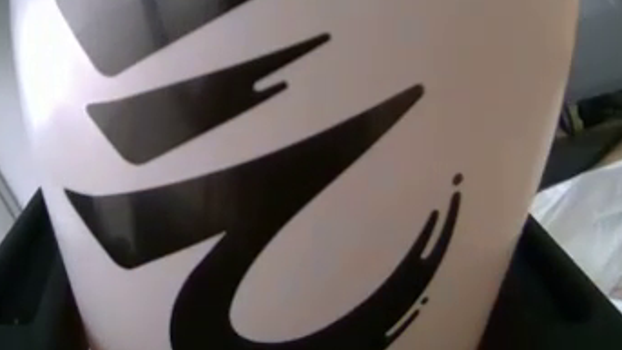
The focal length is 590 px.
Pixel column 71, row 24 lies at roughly 2 inches from the camera.
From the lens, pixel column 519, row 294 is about 3 inches away.
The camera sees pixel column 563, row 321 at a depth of 3 inches.
